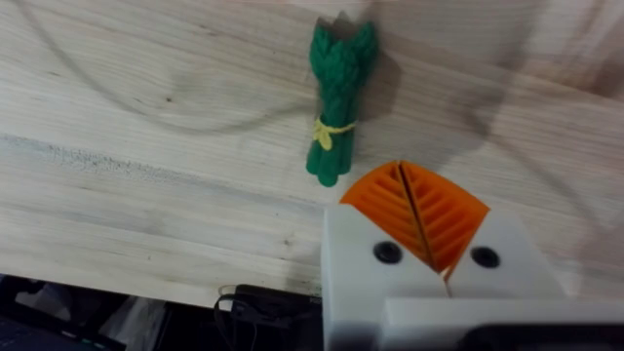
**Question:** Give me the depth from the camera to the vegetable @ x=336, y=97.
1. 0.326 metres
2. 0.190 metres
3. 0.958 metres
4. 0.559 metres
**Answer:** 2

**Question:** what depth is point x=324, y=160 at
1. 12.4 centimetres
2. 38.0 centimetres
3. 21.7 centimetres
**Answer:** 3

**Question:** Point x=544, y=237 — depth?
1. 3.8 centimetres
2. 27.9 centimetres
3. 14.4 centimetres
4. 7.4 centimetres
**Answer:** 2

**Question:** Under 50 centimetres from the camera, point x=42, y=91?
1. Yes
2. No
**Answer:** 1

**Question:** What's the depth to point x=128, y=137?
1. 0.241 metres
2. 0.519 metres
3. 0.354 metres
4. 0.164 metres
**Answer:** 1

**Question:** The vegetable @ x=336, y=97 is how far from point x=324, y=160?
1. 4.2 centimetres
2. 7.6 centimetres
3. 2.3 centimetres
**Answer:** 1

